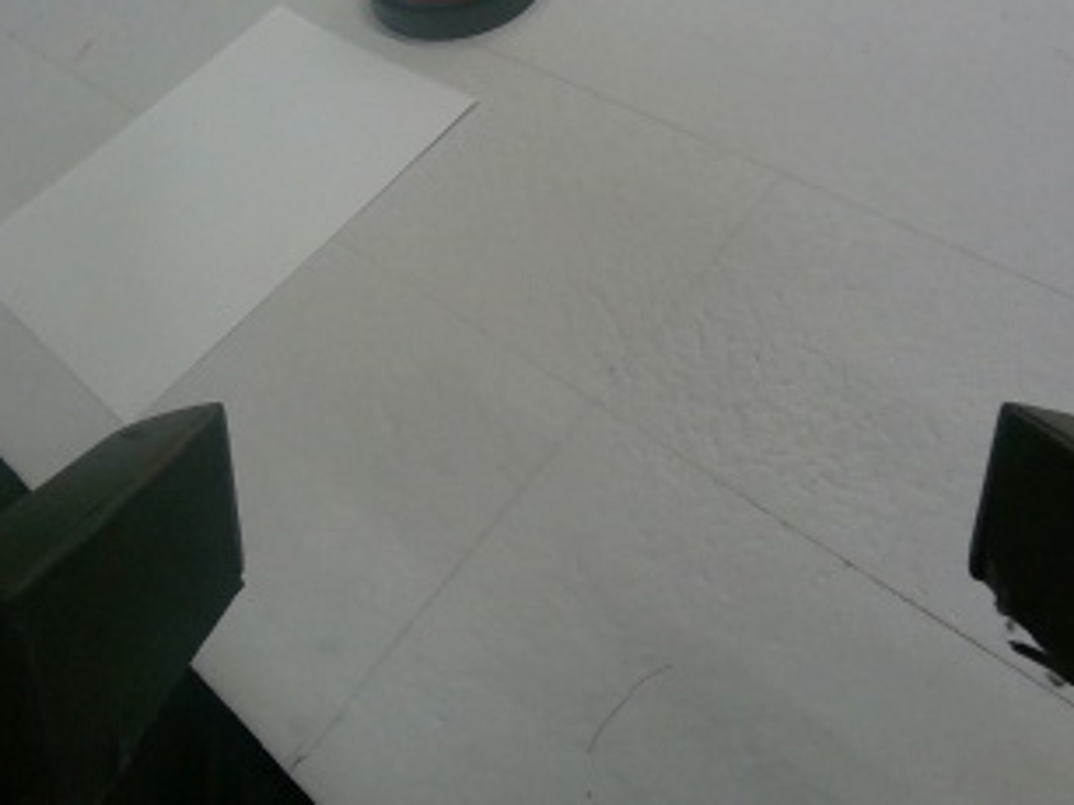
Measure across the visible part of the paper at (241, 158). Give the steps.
Real size ≈ 14.6 cm
Edges: (43, 342), (359, 50)
Size in the image = √((359 - 43)² + (342 - 50)²) = 430 px
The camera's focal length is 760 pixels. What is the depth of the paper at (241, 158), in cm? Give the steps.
Depth = focal length · real size / size in the image = 760 · 14.6 / 430 = 25.8 cm
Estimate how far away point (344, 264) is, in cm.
22.7
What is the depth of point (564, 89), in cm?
25.1
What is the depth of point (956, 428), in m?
0.176
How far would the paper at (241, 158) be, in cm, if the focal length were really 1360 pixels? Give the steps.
Depth = focal length · real size / size in the image = 1360 · 14.6 / 430 = 46.2 cm
